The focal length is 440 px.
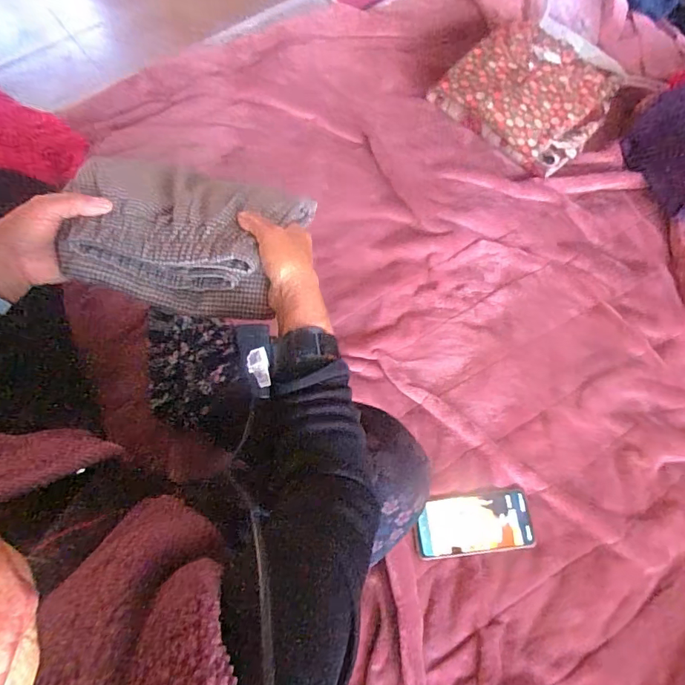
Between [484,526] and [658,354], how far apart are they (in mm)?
388

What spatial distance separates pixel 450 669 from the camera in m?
0.556

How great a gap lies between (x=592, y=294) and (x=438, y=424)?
0.343 meters

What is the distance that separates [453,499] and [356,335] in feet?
0.933

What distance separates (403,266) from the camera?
0.749 meters

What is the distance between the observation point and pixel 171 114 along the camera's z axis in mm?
855

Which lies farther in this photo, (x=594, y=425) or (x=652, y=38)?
(x=652, y=38)

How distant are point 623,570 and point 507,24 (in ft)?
3.082

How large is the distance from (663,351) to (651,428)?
125 millimetres

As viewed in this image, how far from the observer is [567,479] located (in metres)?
0.646

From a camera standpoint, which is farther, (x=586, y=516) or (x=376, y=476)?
(x=586, y=516)

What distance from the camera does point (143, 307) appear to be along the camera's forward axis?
0.719 meters

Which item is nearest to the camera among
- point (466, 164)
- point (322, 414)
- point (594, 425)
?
point (322, 414)

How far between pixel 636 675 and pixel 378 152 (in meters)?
0.878

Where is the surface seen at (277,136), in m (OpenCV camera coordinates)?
(-0.122, -0.387, 0.845)

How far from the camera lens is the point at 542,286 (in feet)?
2.440

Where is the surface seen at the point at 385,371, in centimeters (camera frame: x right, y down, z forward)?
(6.8, 4.6, 69.6)

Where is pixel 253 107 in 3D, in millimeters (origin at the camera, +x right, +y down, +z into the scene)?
(-170, -449, 866)

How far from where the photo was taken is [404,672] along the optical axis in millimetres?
524

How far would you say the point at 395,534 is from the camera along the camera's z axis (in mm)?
422

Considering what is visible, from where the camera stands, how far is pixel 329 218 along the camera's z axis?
78.3cm

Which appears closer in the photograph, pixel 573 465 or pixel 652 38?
pixel 573 465

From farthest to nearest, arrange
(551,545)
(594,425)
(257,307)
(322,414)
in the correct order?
(594,425)
(551,545)
(257,307)
(322,414)
